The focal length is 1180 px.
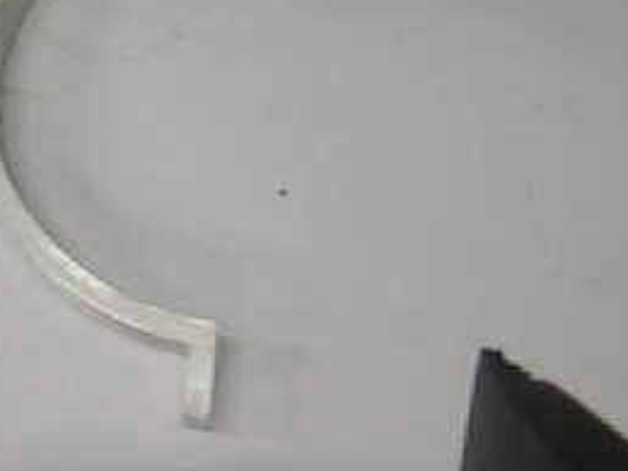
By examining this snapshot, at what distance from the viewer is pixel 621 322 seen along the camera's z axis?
275mm

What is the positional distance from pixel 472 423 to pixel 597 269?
0.161 m

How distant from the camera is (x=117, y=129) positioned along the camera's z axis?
277 mm

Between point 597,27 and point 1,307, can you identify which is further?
point 597,27

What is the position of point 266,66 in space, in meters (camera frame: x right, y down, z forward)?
(-0.011, -0.041, 0.284)

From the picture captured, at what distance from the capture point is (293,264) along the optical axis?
0.895 ft

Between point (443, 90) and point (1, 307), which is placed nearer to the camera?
point (1, 307)

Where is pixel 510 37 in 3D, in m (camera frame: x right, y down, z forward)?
(0.047, -0.048, 0.290)

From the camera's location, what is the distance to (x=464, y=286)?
275 mm

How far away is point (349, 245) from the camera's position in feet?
0.902

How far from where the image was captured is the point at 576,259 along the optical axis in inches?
10.95

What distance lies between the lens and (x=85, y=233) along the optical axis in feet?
0.887

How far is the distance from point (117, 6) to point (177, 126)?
35 millimetres

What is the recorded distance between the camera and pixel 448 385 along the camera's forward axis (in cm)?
26.9

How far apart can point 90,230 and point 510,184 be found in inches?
3.88

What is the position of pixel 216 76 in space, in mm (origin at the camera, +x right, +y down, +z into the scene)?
(-23, -38, 282)

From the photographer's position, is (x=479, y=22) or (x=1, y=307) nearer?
(x=1, y=307)

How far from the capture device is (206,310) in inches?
10.58

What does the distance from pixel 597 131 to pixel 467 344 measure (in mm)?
61

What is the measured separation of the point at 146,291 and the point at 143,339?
11mm

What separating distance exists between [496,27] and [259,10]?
58 mm
